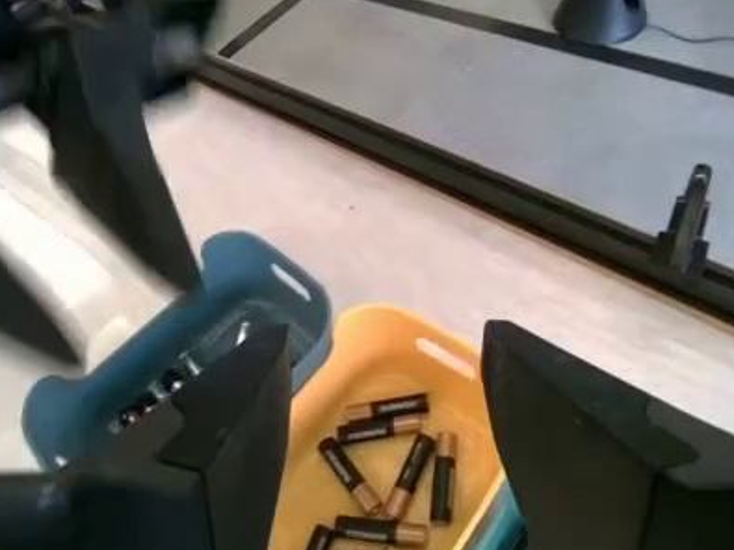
gripper-frame in-plane gripper move to the battery at (331, 452) (inches; count right and up as positive) = [-0.5, -5.9]
in-plane offset from the gripper axis to the orange tray at (398, 357) (inches; positive means right and up) = [0.9, -4.2]
the blue tray at (257, 287) fingertip range (inches) = 10.3
